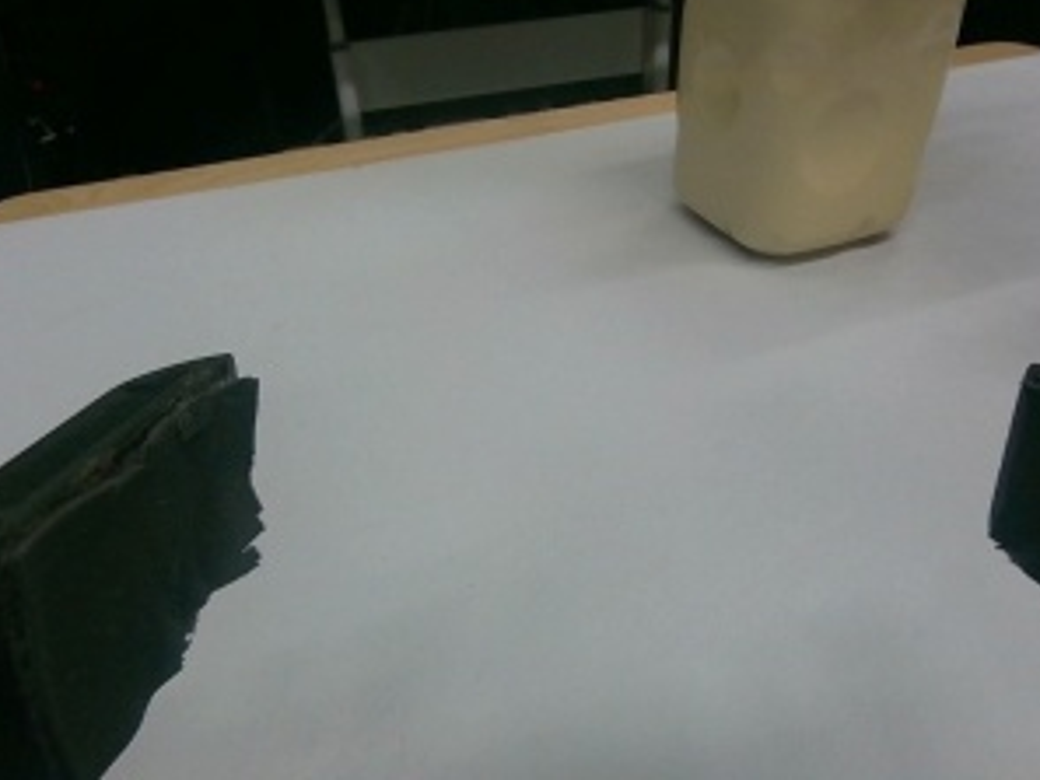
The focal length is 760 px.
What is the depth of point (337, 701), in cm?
16.0
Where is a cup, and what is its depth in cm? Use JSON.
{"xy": [821, 19], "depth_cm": 25.1}
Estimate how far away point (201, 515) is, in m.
0.077
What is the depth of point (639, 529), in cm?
19.7
